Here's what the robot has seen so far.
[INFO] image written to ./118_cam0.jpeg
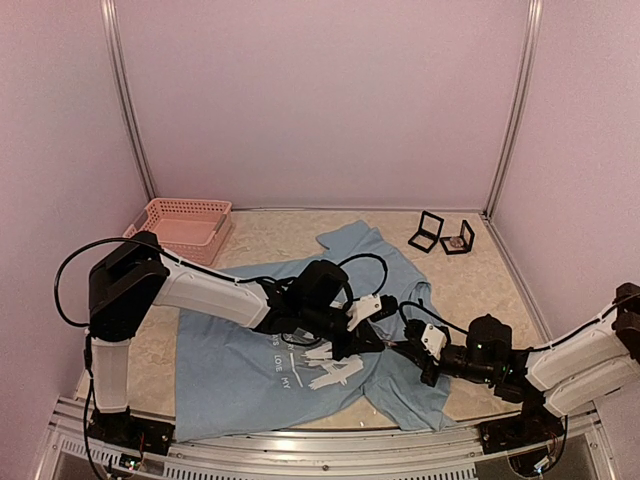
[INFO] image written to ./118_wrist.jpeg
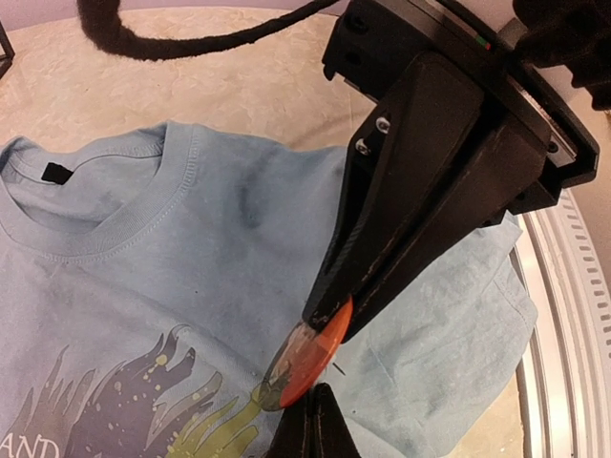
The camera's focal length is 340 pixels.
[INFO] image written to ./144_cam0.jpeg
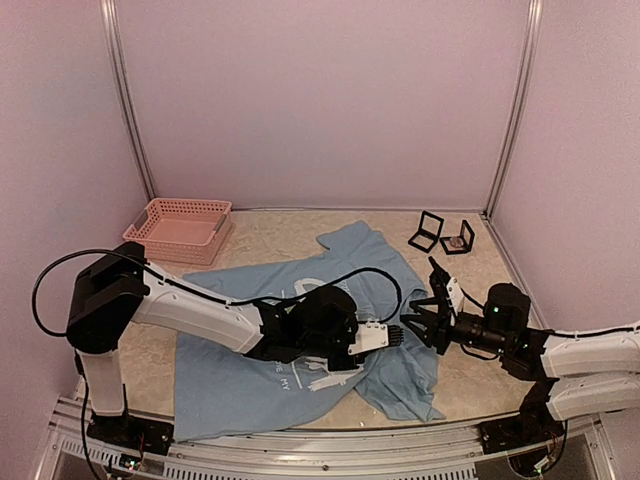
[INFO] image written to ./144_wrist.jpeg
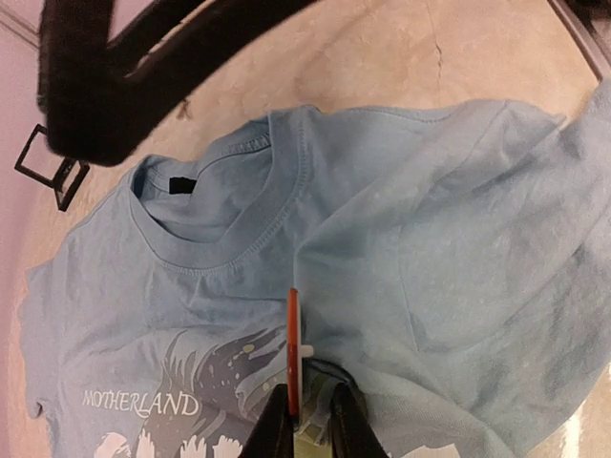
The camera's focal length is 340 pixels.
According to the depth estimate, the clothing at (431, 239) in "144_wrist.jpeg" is 5.9 inches from the camera.
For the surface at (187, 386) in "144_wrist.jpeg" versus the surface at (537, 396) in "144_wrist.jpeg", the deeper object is the surface at (187, 386) in "144_wrist.jpeg".
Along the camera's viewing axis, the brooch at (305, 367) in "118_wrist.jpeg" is 3.3 inches out.
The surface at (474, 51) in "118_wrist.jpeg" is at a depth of 3.1 inches.
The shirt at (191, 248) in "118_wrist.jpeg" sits 7.2 inches from the camera.
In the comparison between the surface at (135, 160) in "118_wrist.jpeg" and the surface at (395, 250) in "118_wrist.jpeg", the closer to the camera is the surface at (395, 250) in "118_wrist.jpeg".
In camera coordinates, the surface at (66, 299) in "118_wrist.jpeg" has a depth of 6.1 inches.
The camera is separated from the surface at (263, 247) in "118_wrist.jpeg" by 7.4 inches.
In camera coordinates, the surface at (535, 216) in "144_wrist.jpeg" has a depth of 5.1 inches.
